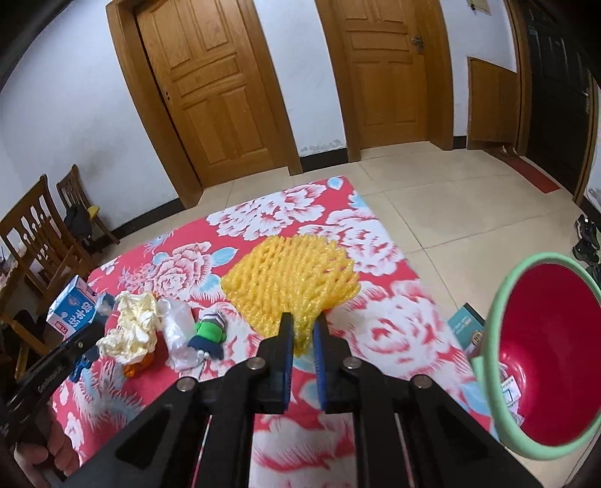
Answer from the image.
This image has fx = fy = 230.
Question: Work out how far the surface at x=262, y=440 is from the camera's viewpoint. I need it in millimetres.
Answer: Approx. 124 millimetres

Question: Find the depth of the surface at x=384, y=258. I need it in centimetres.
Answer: Approx. 21.4 centimetres

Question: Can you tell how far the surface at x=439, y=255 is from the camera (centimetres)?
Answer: Approx. 86.5 centimetres

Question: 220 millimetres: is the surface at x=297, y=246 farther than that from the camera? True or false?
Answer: False

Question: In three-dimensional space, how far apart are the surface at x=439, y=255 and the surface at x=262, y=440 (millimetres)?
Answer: Approx. 978 millimetres

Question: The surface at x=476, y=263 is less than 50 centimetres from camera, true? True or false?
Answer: False

